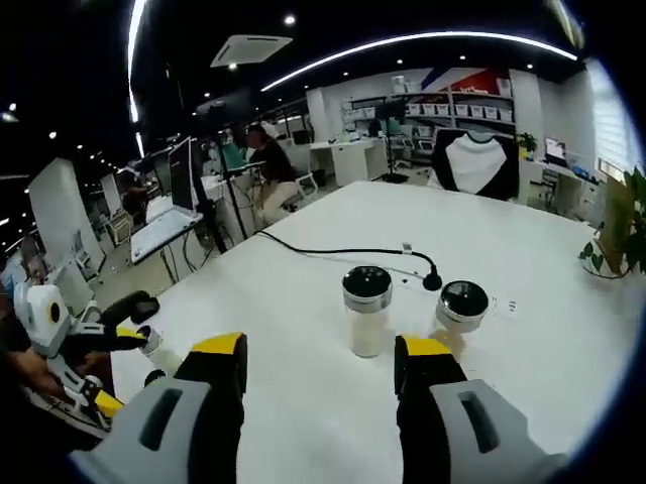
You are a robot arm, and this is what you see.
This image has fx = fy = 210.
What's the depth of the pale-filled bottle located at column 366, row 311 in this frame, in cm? Roughly 21.0 centimeters.
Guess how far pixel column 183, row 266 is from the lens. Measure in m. Somewhere near 1.716 meters.
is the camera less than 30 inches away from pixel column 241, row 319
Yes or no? Yes
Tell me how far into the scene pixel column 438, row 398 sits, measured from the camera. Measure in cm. Approximately 4.7 centimeters.
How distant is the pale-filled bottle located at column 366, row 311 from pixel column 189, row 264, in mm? Straight line: 1983 millimeters.
